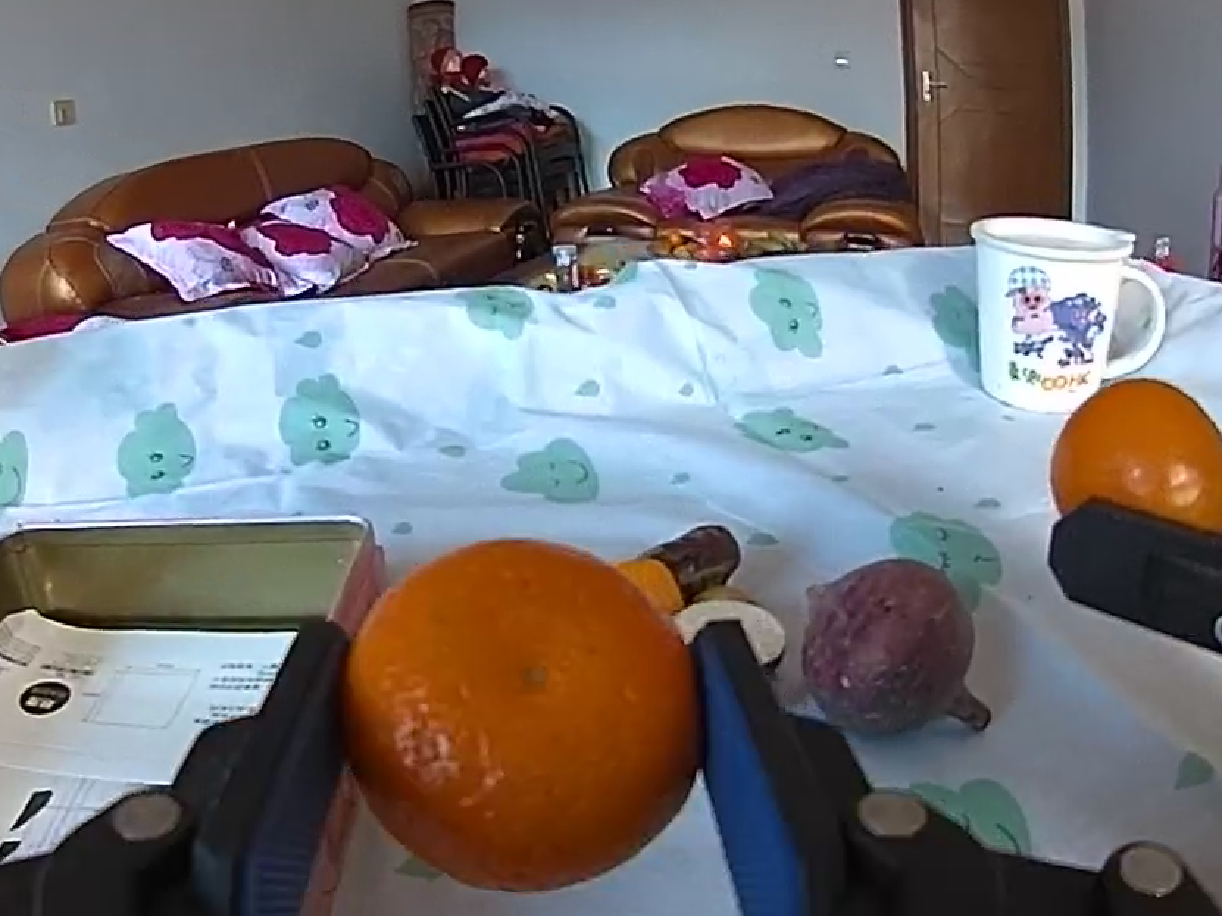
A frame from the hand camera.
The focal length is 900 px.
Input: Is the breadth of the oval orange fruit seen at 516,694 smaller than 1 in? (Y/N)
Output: N
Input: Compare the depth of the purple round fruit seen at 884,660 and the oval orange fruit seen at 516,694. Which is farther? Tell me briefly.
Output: Looks like the purple round fruit.
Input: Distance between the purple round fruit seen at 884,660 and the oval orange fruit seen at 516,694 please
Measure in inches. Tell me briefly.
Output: Looks like 5.9 in.
